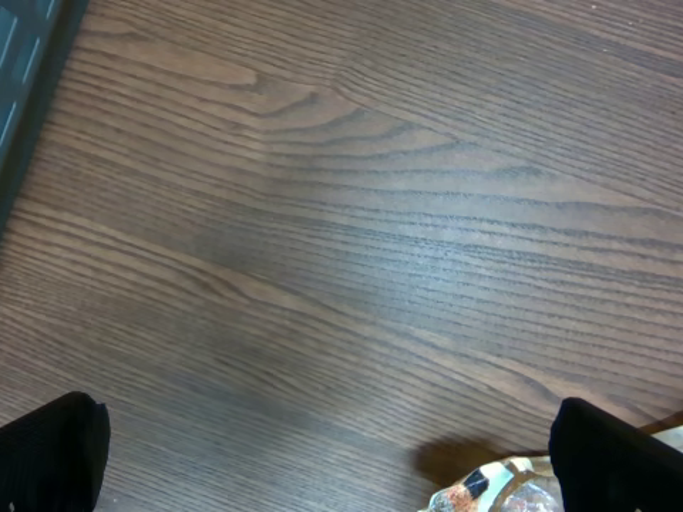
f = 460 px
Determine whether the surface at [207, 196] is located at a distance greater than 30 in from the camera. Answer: No
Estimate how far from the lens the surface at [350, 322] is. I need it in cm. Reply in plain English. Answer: The camera is separated from the surface at [350, 322] by 28.8 cm.
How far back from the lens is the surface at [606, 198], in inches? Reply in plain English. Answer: The estimated depth of the surface at [606, 198] from the camera is 11.6 in.
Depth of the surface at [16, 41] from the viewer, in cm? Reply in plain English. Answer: The surface at [16, 41] has a depth from the camera of 22.0 cm.
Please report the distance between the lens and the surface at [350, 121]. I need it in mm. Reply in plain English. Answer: Seen from the camera, the surface at [350, 121] lies at a depth of 290 mm.
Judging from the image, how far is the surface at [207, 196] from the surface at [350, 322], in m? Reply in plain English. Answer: The surface at [207, 196] and the surface at [350, 322] are 0.119 m apart.
